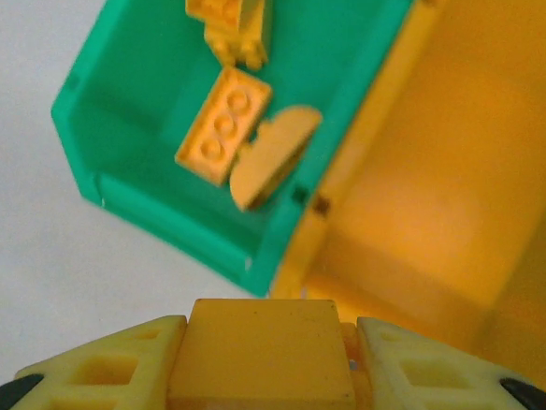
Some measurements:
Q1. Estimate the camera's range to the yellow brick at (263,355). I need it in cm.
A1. 7.8 centimeters

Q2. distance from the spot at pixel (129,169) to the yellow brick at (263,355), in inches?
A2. 6.6 inches

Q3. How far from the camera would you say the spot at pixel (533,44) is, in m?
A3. 0.200 meters

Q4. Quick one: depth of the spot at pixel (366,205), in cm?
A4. 21.1 centimeters

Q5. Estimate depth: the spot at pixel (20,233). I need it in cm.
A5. 24.6 centimeters

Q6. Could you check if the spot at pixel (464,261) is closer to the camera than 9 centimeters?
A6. No

